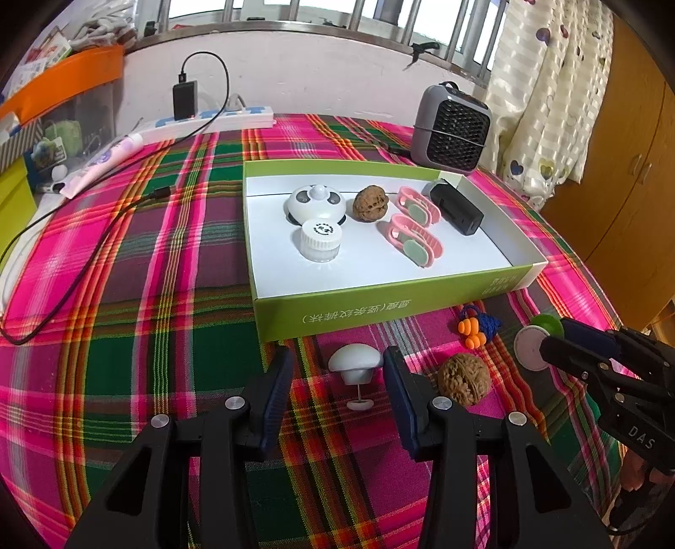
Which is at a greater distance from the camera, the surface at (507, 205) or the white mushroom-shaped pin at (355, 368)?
surface at (507, 205)
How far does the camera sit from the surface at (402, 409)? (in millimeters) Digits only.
82
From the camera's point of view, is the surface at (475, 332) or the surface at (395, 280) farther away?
surface at (395, 280)
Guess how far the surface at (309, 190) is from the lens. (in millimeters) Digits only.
191
